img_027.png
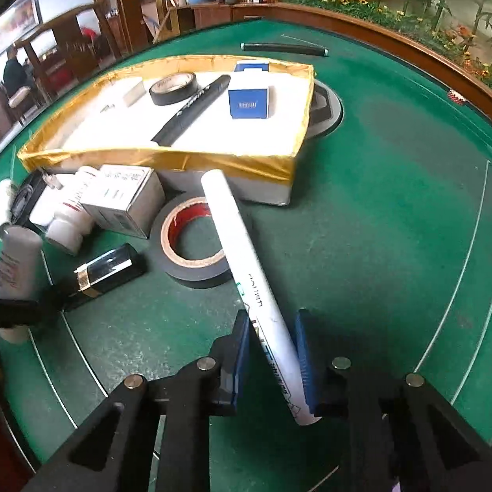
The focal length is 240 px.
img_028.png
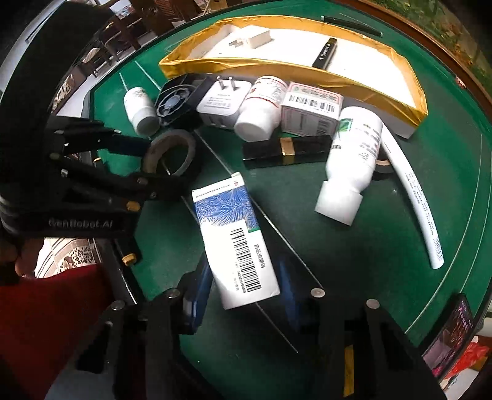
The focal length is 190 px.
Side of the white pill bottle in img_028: right.
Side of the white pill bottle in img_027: left.
